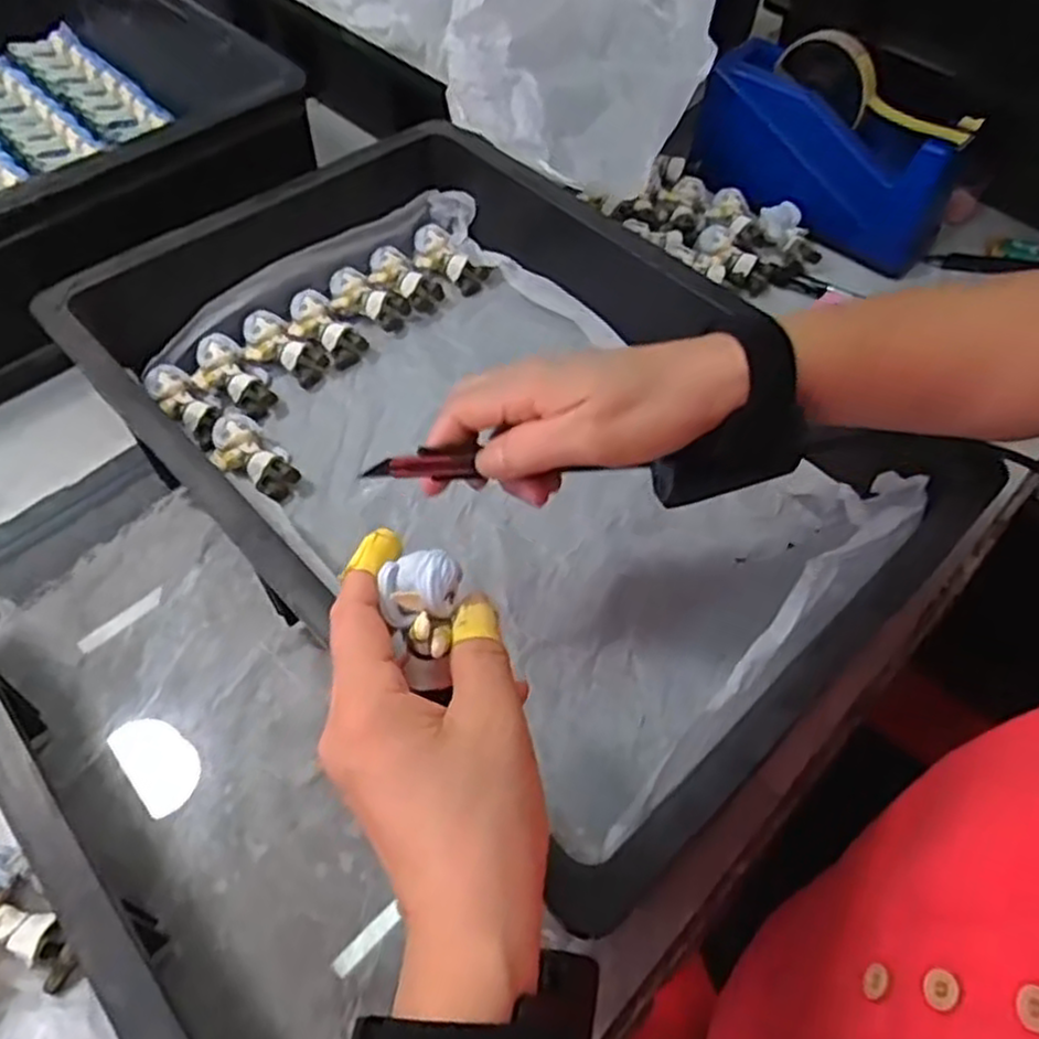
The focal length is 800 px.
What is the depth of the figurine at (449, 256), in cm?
61.6
